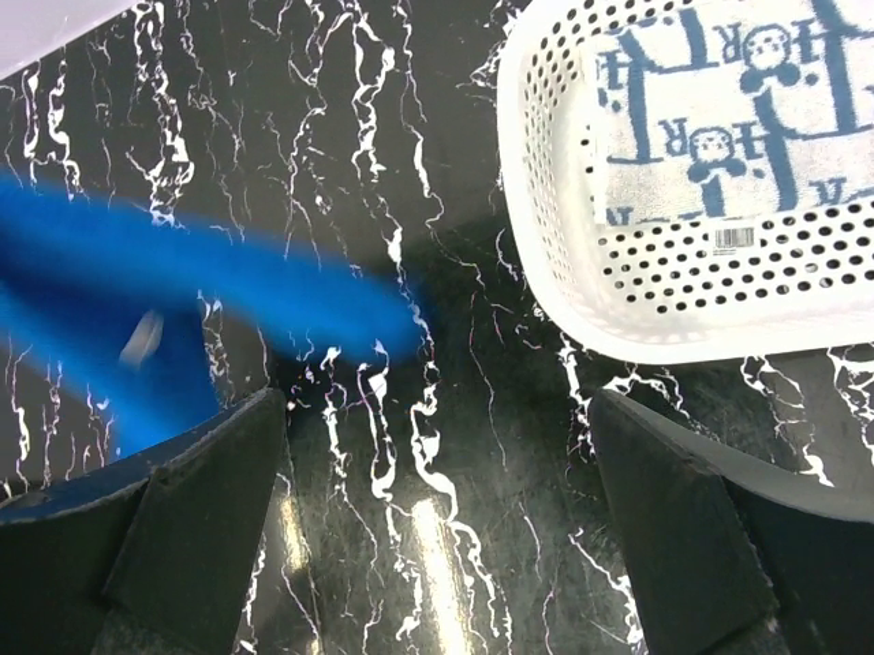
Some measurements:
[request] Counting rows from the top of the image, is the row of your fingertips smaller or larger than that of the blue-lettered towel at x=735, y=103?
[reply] Larger
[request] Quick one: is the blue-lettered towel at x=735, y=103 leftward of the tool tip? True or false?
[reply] False
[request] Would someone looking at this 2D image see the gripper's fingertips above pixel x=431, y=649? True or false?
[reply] True
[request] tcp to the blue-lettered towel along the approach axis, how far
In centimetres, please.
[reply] 22.7
